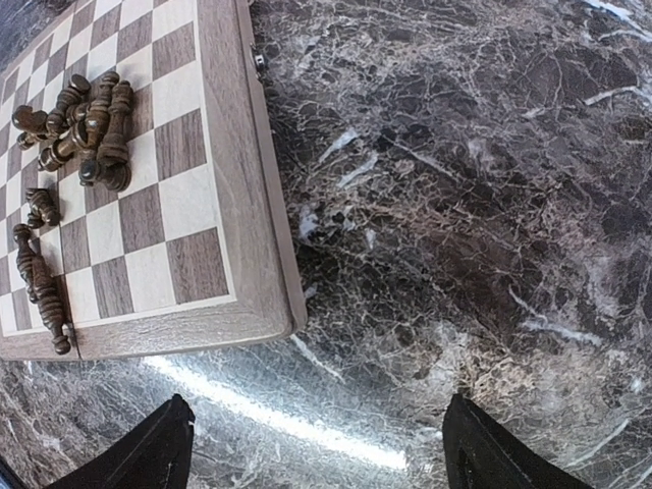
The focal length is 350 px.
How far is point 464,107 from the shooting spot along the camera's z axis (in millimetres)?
149

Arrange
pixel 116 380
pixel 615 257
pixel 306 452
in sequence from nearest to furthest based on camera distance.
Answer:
pixel 615 257, pixel 306 452, pixel 116 380

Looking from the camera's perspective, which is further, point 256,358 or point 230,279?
point 256,358

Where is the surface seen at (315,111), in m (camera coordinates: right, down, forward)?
(0.000, -0.068, 0.168)

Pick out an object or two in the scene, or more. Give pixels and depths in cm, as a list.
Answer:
- board (236,183): 14.9 cm

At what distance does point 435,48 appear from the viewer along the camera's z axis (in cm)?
15.3

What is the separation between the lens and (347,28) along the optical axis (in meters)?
0.17

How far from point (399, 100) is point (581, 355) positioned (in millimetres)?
154

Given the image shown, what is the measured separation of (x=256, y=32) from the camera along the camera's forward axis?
179 mm

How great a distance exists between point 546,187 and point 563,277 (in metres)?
0.04

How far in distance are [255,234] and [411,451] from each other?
13.0cm

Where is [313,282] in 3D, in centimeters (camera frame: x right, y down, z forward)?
(-0.1, 1.8, 16.5)

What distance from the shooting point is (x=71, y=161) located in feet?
0.60

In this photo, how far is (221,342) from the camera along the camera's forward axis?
0.491 ft

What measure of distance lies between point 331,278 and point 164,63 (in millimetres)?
149

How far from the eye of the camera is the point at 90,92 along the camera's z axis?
182 mm

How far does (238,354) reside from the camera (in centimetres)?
17.4
